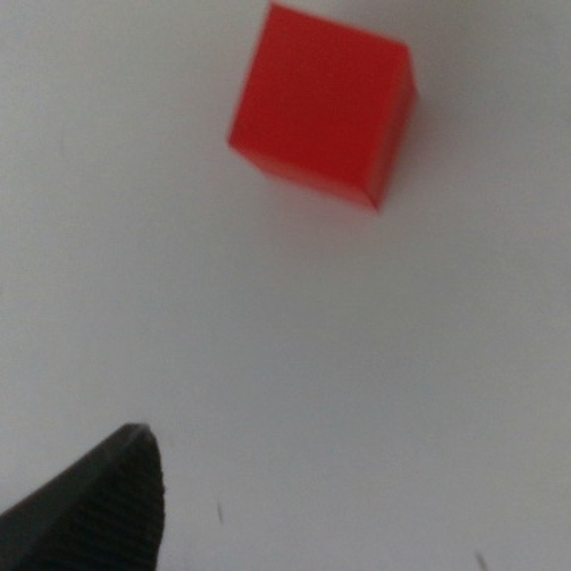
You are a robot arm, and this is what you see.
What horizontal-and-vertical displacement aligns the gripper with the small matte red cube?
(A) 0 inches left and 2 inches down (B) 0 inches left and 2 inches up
B
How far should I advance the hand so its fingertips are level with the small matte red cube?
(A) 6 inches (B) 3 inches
A
